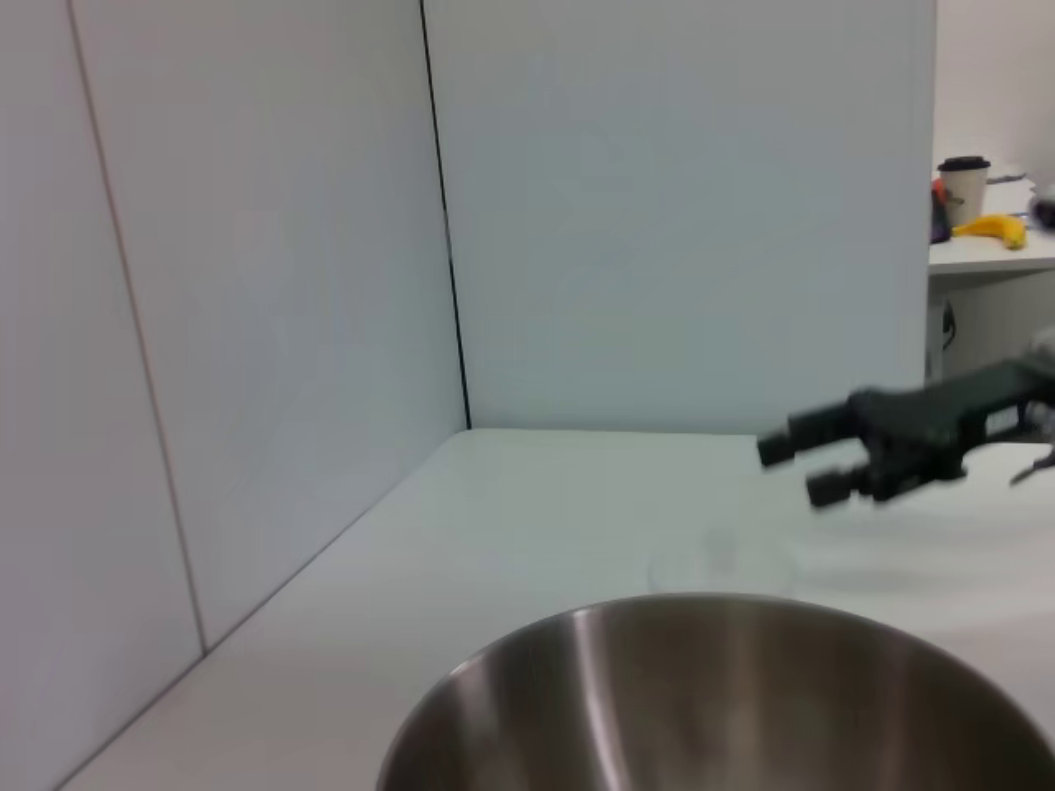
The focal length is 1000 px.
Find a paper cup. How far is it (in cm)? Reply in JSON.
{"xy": [963, 187], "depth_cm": 181.8}
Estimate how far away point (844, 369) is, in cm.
83.5
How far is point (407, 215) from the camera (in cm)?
83.5
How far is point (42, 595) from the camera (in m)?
0.475
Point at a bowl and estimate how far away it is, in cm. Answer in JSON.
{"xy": [708, 694], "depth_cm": 41.3}
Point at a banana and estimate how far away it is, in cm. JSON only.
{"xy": [991, 231], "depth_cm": 174.9}
